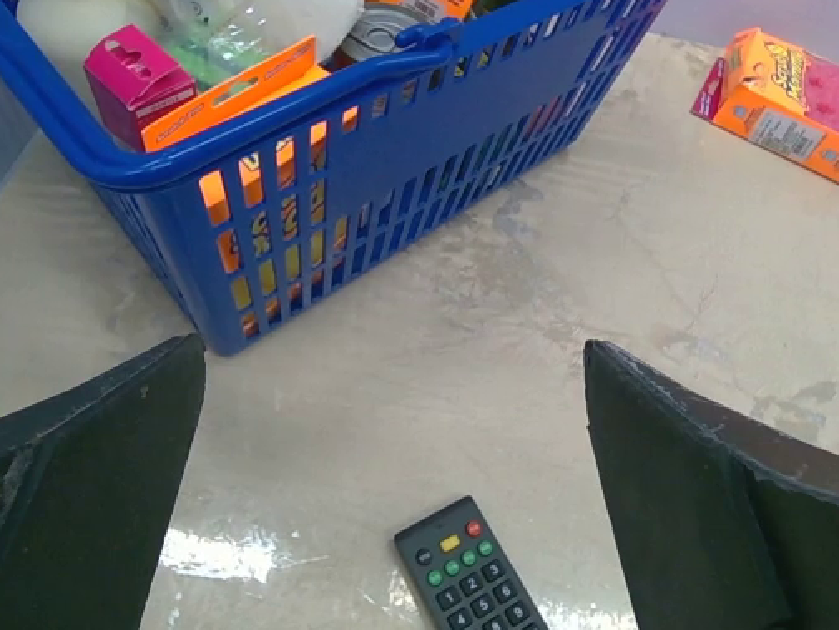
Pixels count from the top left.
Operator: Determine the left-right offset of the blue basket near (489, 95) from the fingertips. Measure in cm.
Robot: 4.2 centimetres to the right
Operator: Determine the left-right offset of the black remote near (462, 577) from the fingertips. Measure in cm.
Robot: 2.5 centimetres to the right
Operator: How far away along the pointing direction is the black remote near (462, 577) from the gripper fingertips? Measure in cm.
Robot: approximately 1.0 centimetres
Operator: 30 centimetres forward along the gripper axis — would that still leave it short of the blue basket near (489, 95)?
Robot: no
